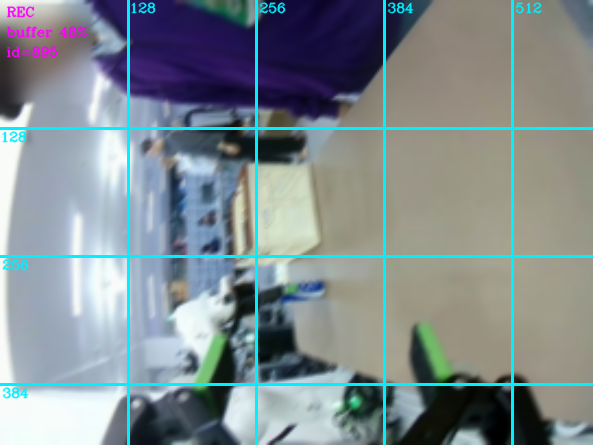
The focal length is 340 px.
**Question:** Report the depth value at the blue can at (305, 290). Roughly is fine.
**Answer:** ~0.9 m

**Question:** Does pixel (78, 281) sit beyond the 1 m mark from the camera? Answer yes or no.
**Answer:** yes

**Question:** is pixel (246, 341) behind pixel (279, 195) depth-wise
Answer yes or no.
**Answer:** yes

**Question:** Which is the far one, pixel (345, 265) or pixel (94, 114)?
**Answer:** pixel (94, 114)

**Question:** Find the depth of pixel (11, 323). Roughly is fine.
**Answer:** ~1.7 m

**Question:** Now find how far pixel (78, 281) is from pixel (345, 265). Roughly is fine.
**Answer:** ~3.0 m

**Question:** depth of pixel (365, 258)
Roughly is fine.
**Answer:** ~0.7 m

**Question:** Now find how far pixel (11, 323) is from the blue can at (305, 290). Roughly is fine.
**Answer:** ~2.2 m

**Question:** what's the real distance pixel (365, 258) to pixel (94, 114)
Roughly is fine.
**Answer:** ~3.6 m

